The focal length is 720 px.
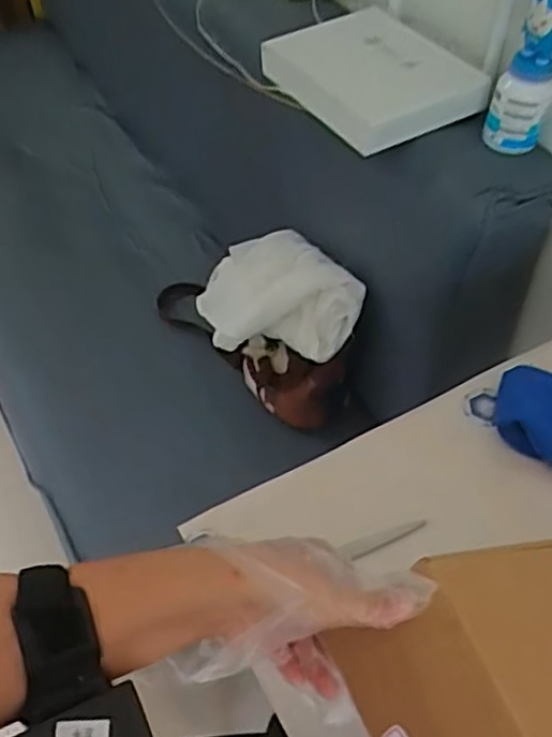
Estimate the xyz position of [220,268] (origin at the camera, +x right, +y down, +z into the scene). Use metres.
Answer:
(-0.087, -0.155, 1.133)

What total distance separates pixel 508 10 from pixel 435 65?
0.10 metres

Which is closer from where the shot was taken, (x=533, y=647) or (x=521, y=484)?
(x=533, y=647)

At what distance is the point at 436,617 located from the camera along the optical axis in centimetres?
39.0

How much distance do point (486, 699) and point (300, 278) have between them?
714 mm

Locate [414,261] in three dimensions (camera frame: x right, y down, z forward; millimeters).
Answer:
(173, -133, 915)

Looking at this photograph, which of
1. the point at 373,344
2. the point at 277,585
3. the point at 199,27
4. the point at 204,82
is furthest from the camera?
the point at 204,82

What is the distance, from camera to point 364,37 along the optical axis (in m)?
0.94

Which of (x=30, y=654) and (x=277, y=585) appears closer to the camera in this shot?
(x=30, y=654)

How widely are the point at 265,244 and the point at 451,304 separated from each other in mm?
307

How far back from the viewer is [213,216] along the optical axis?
152.7cm

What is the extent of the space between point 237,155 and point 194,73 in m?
0.17

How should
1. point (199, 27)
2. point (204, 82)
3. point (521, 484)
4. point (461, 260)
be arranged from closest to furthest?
point (521, 484)
point (461, 260)
point (199, 27)
point (204, 82)

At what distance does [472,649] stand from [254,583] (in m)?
0.12

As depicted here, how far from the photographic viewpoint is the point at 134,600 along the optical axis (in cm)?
36.1

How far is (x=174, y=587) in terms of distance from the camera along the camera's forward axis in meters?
0.37

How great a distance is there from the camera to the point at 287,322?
1.04 meters

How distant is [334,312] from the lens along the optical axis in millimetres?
987

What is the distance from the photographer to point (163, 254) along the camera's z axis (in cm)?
154.2

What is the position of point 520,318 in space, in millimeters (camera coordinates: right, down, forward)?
(343, -70, 1027)

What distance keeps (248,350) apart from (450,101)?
486 millimetres

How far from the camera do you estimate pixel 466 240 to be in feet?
2.81
